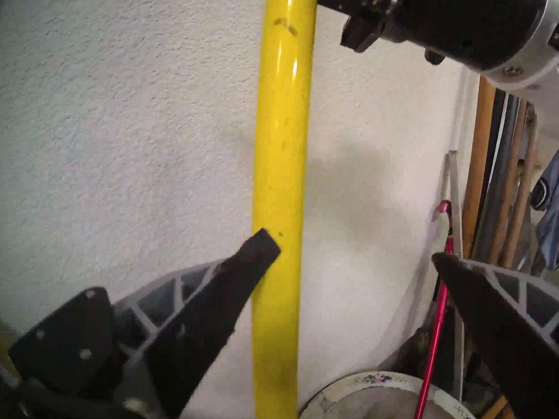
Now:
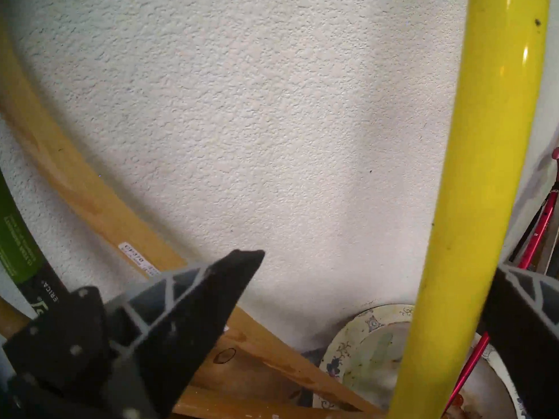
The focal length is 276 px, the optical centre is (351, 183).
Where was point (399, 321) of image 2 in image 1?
[350, 393]
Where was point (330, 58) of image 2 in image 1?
[219, 236]
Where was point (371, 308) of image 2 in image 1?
[321, 390]
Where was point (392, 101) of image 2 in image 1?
hidden
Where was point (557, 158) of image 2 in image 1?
[444, 210]
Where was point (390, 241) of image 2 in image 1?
[319, 335]
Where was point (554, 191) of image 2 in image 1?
[450, 237]
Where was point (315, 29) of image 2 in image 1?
[200, 223]
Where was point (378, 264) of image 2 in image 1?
[314, 356]
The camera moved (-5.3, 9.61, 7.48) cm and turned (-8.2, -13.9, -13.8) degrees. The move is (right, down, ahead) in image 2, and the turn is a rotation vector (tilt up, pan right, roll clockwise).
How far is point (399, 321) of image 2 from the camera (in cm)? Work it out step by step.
Match in image 1: (350, 393)
Lens distortion: too large to triangulate
Estimated depth ≈ 48.9 cm
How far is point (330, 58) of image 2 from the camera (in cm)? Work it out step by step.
Match in image 1: (219, 236)
Lens distortion: small
Without the rotation = (219, 236) rotated by (8.2, 13.9, 13.8) degrees = (291, 171)
Shift in y = 171 − 58 = 113 px
Pixels from centre = 171 − 183 = -12 px
Depth = (focal length × move down − pixels from centre × move ahead) / shift = (276 × 9.61 − (-12) × 7.48) / 113 = (2652.36 − (-89.76)) / 113 = 2742.12 / 113 = 24.3 cm
